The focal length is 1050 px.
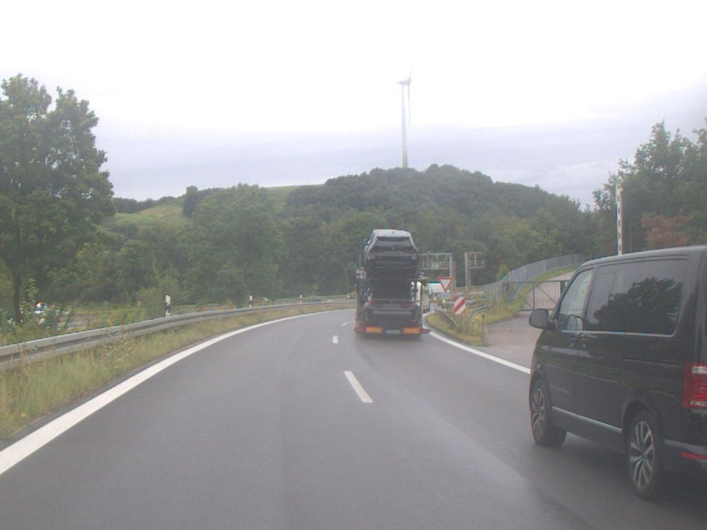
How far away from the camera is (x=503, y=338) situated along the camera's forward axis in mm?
39058

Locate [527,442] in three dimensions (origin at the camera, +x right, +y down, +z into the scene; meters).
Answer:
(1.82, 1.80, 11.23)

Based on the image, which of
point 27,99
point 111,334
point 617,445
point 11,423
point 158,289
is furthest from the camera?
point 27,99

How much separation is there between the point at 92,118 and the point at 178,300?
8.69 meters

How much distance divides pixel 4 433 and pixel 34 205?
25.9 meters

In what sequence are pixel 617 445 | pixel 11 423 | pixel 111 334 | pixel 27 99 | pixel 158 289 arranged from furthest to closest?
pixel 27 99 → pixel 158 289 → pixel 111 334 → pixel 11 423 → pixel 617 445

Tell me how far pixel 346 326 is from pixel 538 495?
27.3 meters

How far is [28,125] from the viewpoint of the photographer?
34.7m

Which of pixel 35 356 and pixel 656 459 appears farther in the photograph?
pixel 35 356

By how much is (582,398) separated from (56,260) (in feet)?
91.0

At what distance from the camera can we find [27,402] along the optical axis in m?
12.1

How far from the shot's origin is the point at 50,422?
11.9m

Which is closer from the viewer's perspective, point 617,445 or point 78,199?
point 617,445

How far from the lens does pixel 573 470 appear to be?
9.57 m

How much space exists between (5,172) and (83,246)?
11.9 feet

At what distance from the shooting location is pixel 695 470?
24.2 ft

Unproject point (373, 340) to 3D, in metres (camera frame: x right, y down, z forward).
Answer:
(0.66, 2.44, 35.59)

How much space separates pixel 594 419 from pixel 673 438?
7.17ft

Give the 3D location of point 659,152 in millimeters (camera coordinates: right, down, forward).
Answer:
(23067, -8114, 82097)

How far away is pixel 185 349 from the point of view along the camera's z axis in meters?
27.4

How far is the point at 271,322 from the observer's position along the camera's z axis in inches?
2047

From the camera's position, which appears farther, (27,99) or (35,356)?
(27,99)

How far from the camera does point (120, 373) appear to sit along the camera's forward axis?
18.2 m
